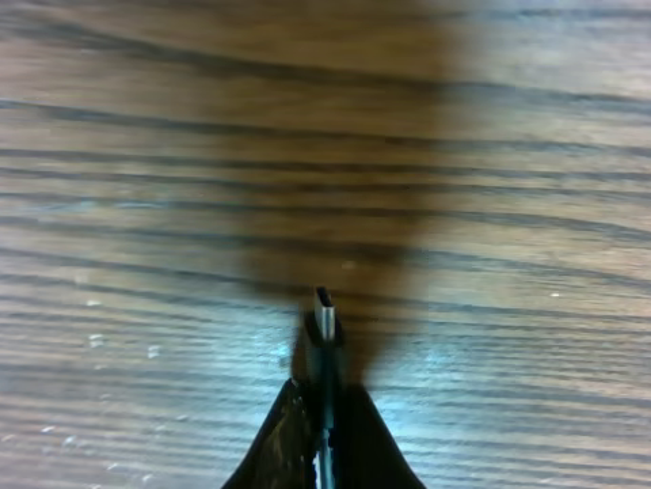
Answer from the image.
> Let me know whether the point at (499,429) is farther from the camera than 7 cm.
Yes
> Let me know whether the point at (422,295) is farther from the camera than 4 cm.
Yes
> Let me know whether the point at (610,234) is farther from the camera than 4 cm.
Yes
